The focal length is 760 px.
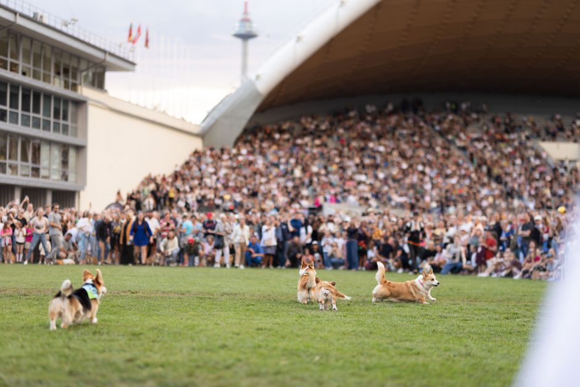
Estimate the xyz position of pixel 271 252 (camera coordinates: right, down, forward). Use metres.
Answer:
(-0.61, 1.94, 24.95)

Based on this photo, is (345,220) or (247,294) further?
(345,220)

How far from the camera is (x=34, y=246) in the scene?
22.4 metres

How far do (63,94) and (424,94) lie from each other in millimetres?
33642

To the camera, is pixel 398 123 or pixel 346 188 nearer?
pixel 346 188

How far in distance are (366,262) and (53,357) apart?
62.6ft

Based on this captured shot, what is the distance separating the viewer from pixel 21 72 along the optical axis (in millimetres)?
32938

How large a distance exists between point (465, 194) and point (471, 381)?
38589 mm

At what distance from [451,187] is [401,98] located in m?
17.8

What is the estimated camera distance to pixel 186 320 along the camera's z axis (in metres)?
9.49

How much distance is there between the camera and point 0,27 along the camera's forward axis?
31453 mm

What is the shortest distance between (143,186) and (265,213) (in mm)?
8132

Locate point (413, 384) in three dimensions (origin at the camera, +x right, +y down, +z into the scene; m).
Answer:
(0.99, 1.52, 6.11)

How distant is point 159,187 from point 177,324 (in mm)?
28492

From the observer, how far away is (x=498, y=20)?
47.4 m

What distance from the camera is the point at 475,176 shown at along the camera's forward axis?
46500 millimetres

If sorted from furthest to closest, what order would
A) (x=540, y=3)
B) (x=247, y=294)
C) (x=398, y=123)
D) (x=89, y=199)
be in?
1. (x=398, y=123)
2. (x=540, y=3)
3. (x=89, y=199)
4. (x=247, y=294)

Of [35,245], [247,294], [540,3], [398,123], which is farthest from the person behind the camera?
[398,123]

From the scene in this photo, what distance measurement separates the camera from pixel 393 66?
53031 millimetres

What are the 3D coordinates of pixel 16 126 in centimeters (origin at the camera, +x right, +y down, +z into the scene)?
(-1161, -283, 3241)

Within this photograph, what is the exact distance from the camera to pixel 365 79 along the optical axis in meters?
54.7

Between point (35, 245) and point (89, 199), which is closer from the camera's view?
point (35, 245)

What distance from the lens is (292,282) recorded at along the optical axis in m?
17.5
